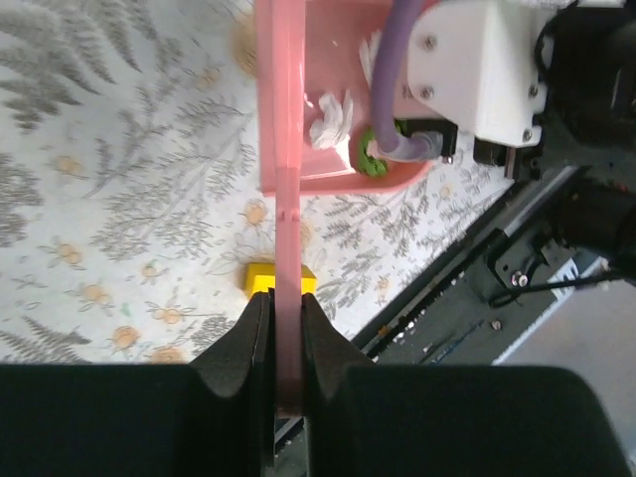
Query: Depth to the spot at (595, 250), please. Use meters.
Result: 0.394m
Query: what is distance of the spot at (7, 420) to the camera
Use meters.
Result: 0.030m
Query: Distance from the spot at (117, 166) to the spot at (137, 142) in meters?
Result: 0.021m
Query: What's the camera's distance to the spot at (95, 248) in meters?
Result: 0.295m
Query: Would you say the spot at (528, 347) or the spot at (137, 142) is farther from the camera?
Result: The spot at (528, 347)
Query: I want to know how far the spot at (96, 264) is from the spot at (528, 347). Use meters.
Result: 0.439m
